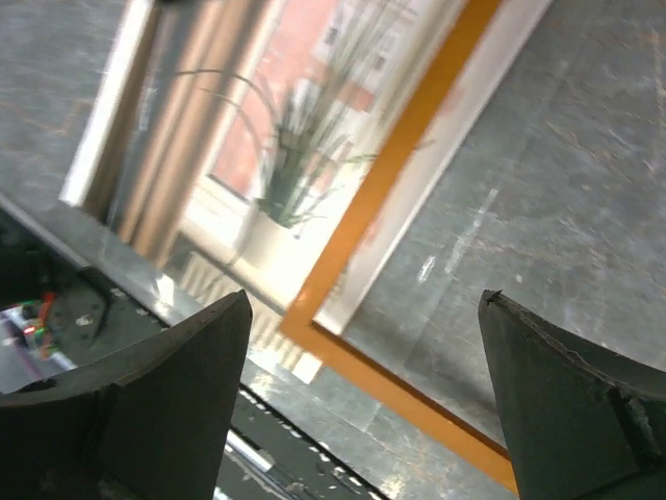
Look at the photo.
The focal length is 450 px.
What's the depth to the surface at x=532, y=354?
Roughly 10.0 centimetres from the viewpoint.
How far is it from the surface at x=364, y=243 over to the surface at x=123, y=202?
Looks like 24.4 centimetres.
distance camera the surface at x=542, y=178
Estimated at 29.0 centimetres.
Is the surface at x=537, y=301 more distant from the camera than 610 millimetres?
no
